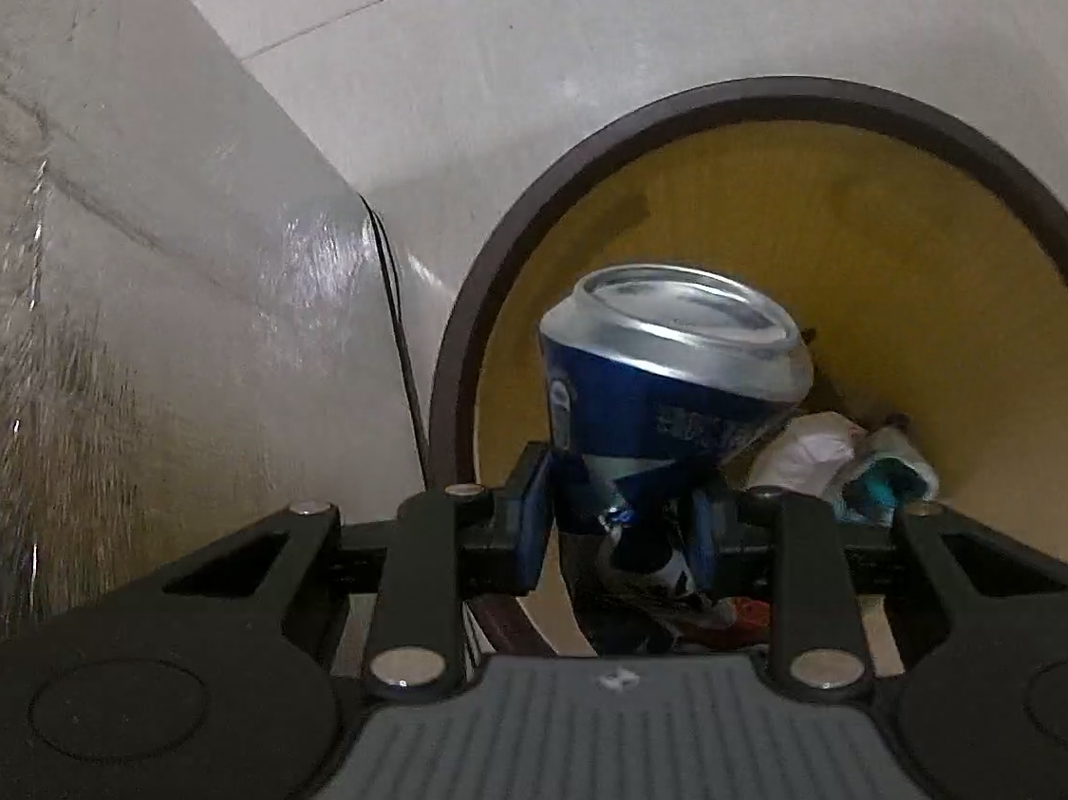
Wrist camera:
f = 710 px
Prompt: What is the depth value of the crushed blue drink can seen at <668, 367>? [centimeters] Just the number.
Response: 12

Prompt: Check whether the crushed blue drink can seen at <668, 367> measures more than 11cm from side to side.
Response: No

